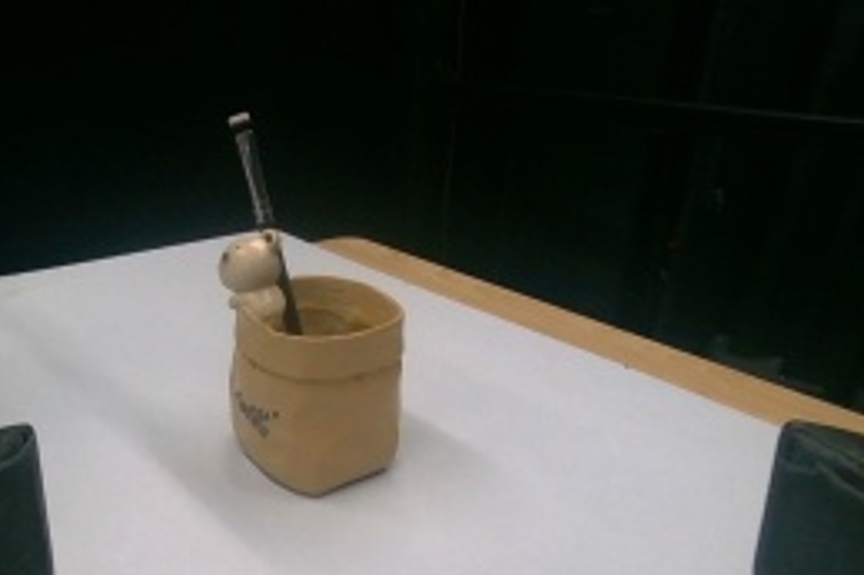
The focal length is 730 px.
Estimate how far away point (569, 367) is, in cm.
44.8
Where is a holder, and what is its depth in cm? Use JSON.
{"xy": [320, 400], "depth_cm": 29.8}
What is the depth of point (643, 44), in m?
1.321
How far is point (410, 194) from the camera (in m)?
1.574
